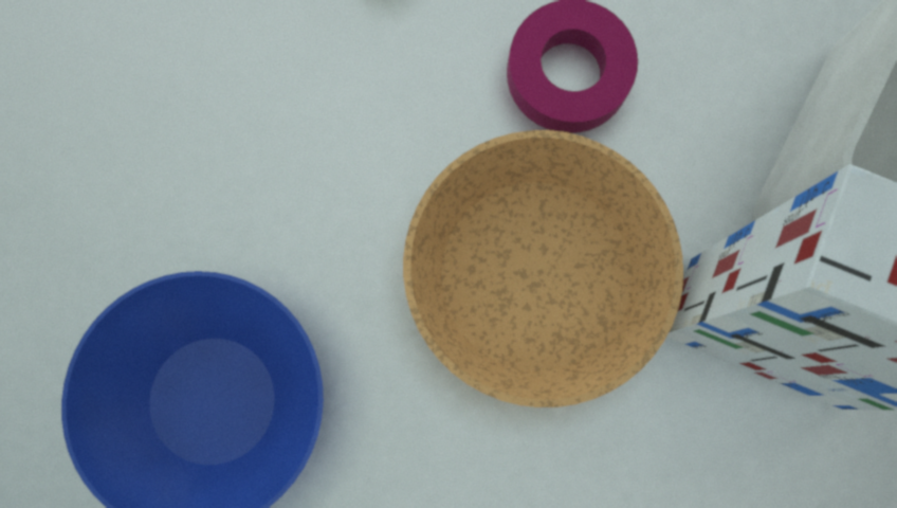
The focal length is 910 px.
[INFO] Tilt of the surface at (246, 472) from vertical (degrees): 41°
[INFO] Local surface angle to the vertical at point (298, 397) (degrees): 39°
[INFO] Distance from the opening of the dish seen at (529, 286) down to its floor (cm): 3.1 cm
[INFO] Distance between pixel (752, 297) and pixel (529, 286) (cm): 14.1 cm
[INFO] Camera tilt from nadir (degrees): 9°
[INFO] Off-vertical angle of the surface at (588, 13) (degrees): 90°
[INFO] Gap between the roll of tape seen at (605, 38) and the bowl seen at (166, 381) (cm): 15.2 cm
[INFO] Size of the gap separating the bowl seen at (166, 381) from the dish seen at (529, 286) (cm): 4.6 cm
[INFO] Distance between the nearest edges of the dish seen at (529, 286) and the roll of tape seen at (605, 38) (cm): 1.7 cm
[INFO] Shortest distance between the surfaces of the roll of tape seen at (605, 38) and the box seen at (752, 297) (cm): 8.0 cm
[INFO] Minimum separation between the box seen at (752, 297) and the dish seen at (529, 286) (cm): 0.4 cm
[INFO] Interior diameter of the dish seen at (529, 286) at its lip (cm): 11.9 cm
